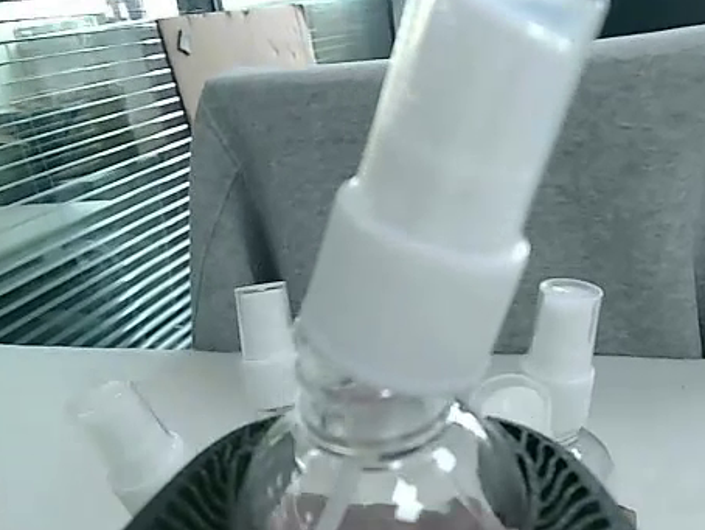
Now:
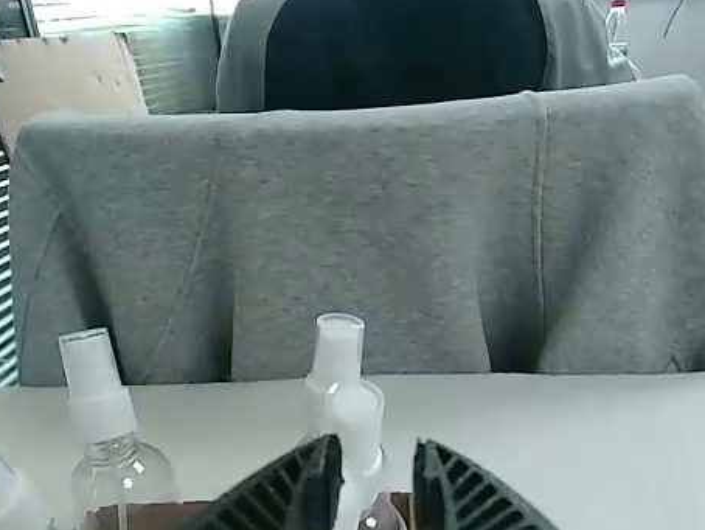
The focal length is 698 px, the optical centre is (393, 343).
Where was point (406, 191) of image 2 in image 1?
[616, 138]
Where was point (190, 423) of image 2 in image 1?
hidden
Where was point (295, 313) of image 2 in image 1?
hidden
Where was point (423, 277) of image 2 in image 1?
[628, 241]
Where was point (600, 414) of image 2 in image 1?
out of view
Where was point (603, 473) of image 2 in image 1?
out of view
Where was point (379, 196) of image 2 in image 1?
[583, 144]
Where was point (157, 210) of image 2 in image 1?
[335, 165]
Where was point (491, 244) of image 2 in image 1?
out of view
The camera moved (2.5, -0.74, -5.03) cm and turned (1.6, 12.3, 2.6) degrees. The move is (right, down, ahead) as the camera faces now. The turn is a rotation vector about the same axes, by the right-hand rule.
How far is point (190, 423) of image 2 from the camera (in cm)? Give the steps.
In image 1: hidden, so can't triangulate
Estimated depth ≈ 51.2 cm
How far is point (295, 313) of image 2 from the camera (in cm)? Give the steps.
In image 1: hidden, so can't triangulate
Estimated depth ≈ 52.3 cm
